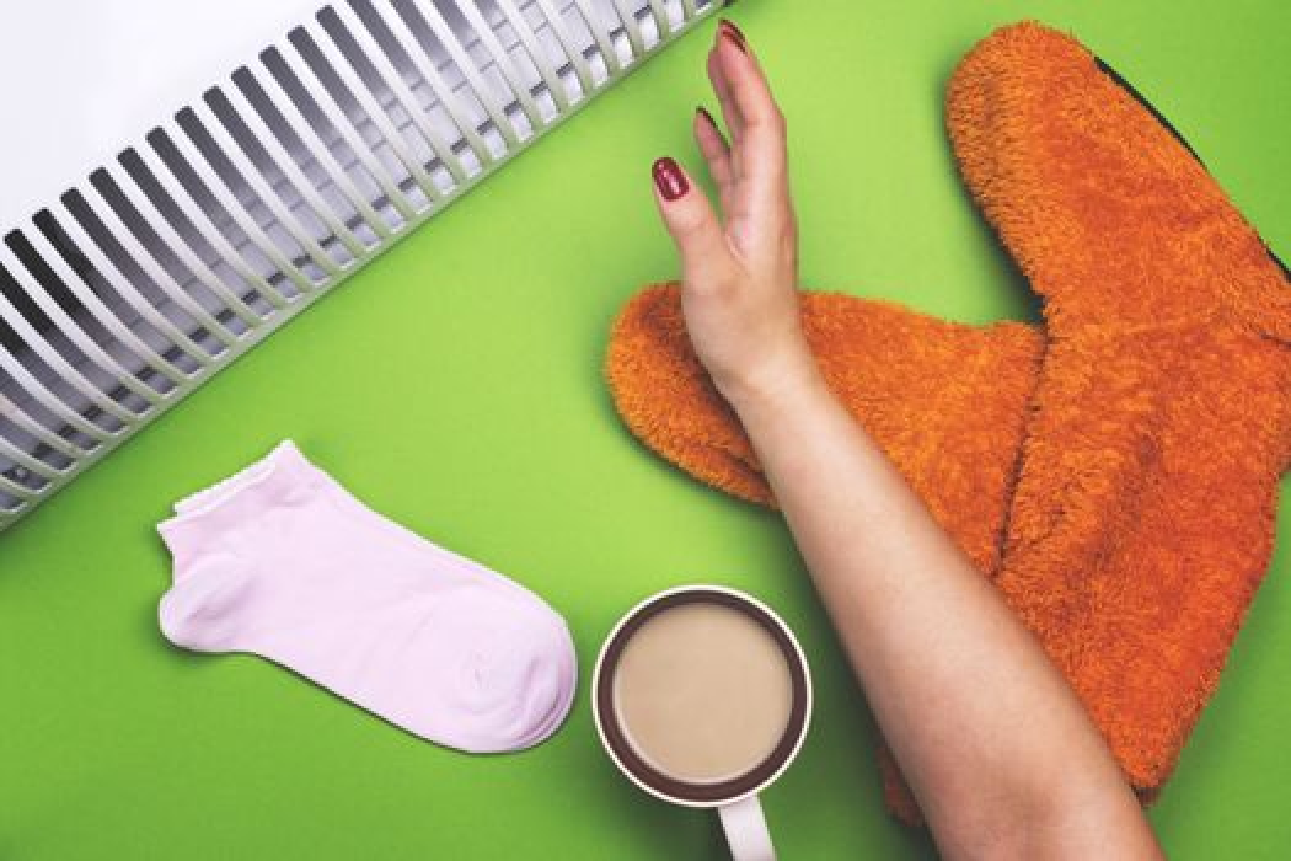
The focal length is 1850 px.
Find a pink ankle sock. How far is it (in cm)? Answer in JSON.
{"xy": [365, 608], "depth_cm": 74.4}
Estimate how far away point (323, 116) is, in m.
0.69
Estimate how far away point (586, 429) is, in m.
0.76
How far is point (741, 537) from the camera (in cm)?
75.4
